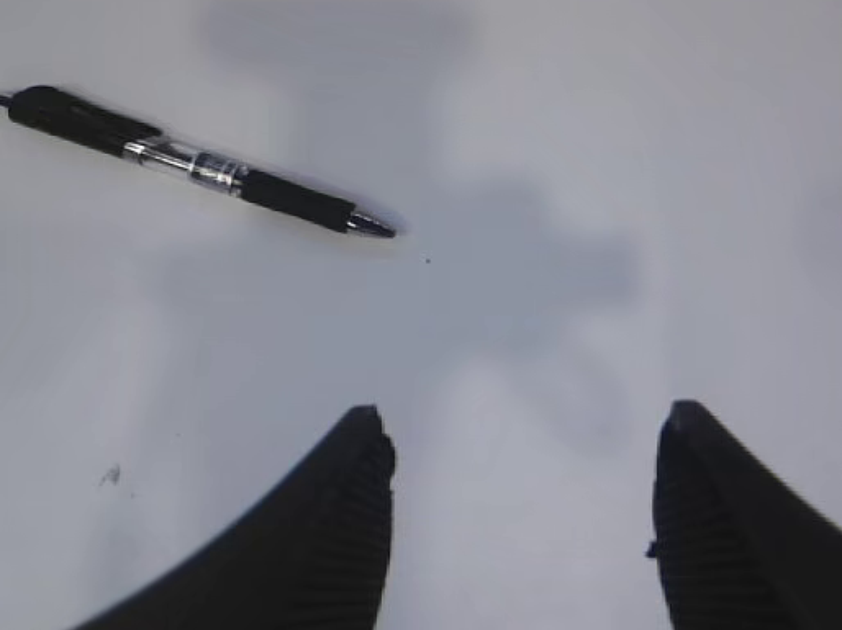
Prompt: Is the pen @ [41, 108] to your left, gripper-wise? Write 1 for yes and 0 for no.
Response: 1

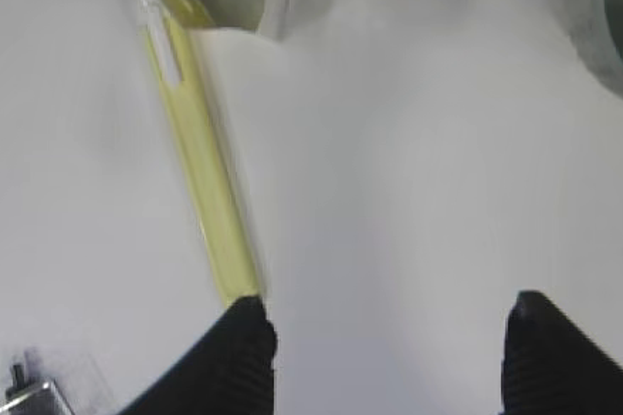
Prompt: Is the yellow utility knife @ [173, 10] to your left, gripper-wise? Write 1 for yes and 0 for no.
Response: 1

